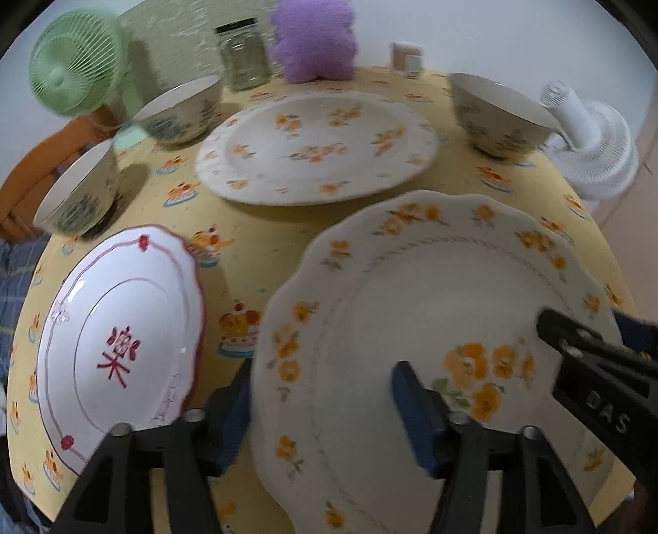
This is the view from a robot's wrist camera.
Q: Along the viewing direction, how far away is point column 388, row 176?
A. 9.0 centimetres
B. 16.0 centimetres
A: B
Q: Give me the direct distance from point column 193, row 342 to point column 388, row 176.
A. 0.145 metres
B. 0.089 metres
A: A
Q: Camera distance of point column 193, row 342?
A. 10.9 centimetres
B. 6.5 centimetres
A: A
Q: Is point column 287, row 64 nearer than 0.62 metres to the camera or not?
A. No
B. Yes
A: B
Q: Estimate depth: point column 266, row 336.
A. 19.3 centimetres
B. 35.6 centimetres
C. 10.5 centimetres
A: C
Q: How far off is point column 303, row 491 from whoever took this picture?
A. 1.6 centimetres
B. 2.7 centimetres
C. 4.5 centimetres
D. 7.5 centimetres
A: D
